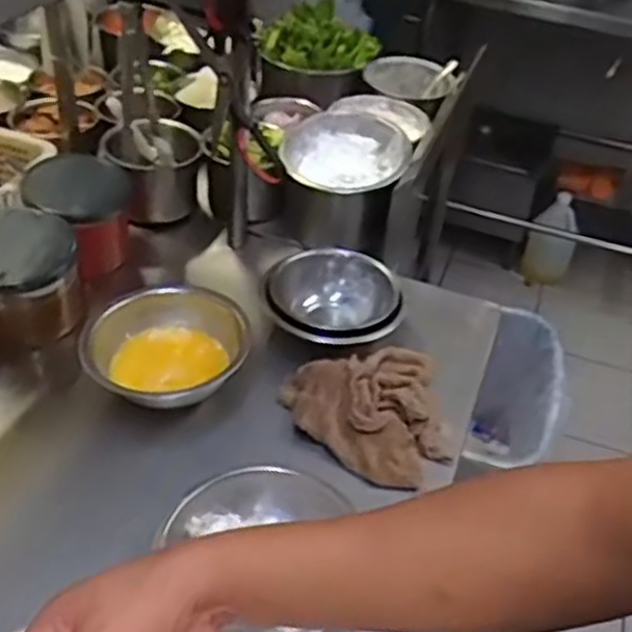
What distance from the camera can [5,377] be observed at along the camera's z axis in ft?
2.95

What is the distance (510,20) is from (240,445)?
157.2 cm

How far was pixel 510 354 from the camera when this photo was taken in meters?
1.64

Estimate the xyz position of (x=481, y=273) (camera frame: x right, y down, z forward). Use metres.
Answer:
(0.554, -0.140, 2.550)

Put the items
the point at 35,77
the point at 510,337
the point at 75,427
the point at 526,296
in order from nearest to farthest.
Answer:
the point at 75,427 → the point at 35,77 → the point at 510,337 → the point at 526,296

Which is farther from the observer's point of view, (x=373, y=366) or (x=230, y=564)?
(x=373, y=366)

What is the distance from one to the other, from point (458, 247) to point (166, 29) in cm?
136.6

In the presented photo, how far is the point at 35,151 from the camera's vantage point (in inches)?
42.94

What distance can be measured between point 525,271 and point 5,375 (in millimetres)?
1933

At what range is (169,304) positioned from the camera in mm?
879

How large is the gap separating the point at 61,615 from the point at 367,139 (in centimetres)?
80.3

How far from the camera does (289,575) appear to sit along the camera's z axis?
45.4 centimetres

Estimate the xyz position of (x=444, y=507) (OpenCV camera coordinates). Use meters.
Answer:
(0.073, 0.108, 0.439)

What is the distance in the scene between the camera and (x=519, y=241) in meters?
2.46

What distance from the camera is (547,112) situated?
2.76 metres

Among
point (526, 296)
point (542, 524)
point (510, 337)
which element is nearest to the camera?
point (542, 524)

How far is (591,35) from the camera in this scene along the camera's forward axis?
6.135ft

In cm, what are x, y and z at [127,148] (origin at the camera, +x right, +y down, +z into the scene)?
(-24.6, -22.0, 102.0)

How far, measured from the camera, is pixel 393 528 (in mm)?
447

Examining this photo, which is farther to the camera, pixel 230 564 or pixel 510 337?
pixel 510 337

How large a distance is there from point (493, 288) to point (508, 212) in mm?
336

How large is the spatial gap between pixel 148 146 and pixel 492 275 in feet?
5.52

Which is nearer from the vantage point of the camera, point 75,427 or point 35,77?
point 75,427
